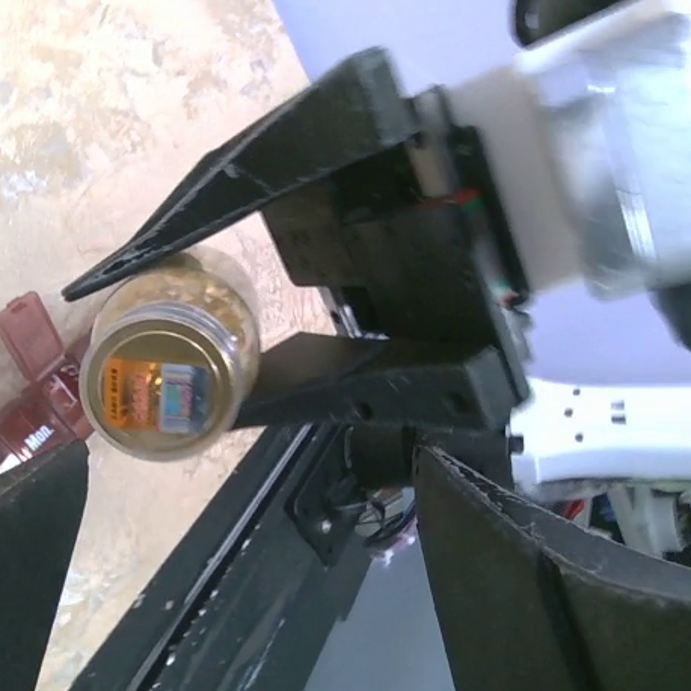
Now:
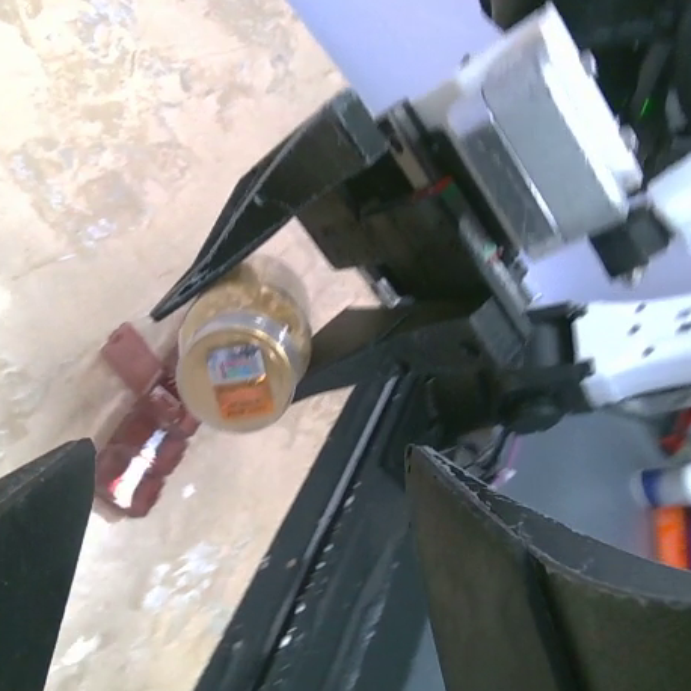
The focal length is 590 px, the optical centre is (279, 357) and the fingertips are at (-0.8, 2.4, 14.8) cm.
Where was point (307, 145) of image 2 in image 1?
[314, 105]
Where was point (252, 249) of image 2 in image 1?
[209, 233]
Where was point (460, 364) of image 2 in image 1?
[439, 417]
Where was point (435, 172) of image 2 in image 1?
[458, 180]
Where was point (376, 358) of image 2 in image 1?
[333, 395]
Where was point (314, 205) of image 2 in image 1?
[289, 199]
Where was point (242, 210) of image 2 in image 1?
[207, 180]
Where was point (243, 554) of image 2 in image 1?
[116, 588]
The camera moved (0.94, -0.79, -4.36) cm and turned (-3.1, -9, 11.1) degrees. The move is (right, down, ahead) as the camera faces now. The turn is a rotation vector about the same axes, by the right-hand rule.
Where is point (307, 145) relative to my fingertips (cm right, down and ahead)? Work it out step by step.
In image 1: (314, 105)
Lens distortion: small
With the camera's turn undone = (314, 105) rotated by (3.1, 9, -11.1) degrees = (355, 51)
Disparity in y = 51 − 145 = -94 px
Pixels from centre = 51 − 357 = -306 px
Depth = (focal length × move down − pixels from centre × move ahead) ÷ disparity = (590 × (-0.79) − (-306) × (-4.36)) ÷ (-94) = (-466.1 − 1334.16) ÷ (-94) = -1800.26 ÷ (-94) = 19.2 cm
Right of the camera = (x − centre x) × depth ÷ focal length = (307 − 279) × 19.2 ÷ 590 = 0.9 cm
Down from the camera = (y − centre y) × depth ÷ focal length = (145 − 357) × 19.2 ÷ 590 = -6.9 cm
Offset = (right, down, depth) − fingertips = (0.9, -6.9, 19.2) − (-0.8, 2.4, 14.8) = (1.7, -9.3, 4.4) cm
If I closed now, would that point be between the fingertips? no
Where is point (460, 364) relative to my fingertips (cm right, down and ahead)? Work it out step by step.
In image 1: (439, 417)
Lens distortion: small
With the camera's turn undone = (439, 417) rotated by (3.1, 9, -11.1) degrees = (549, 345)
Disparity in x = 549 − 460 = 89 px
Pixels from centre = 549 − 279 = 270 px
Depth = (focal length × move right − pixels from centre × move ahead) ÷ disparity = (590 × 0.94 − 270 × (-4.36)) ÷ 89 = (554.6 − (-1177.2)) ÷ 89 = 1731.8 ÷ 89 = 19.5 cm
Right of the camera = (x − centre x) × depth ÷ focal length = (460 − 279) × 19.5 ÷ 590 = 6.0 cm
Down from the camera = (y − centre y) × depth ÷ focal length = (364 − 357) × 19.5 ÷ 590 = 0.2 cm
Offset = (right, down, depth) − fingertips = (6.0, 0.2, 19.5) − (-0.8, 2.4, 14.8) = (6.8, -2.2, 4.7) cm
If I closed now, would that point be between the fingertips? no
